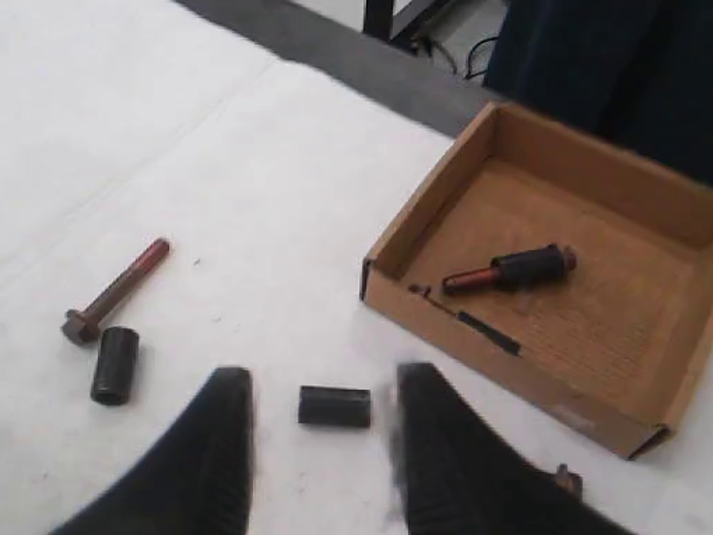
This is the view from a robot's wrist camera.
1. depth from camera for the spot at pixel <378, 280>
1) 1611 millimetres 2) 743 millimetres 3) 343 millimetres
3) 343 millimetres
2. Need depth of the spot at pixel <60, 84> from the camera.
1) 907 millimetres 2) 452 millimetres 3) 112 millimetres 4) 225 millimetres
2) 452 millimetres
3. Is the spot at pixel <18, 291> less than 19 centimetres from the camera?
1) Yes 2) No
2) No
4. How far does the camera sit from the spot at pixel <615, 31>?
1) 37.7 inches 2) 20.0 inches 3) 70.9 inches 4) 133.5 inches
1) 37.7 inches
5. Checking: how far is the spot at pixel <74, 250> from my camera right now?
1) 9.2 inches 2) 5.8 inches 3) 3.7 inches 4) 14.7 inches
4) 14.7 inches
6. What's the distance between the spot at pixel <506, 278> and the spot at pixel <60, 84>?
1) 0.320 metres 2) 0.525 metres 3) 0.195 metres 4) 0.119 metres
1) 0.320 metres
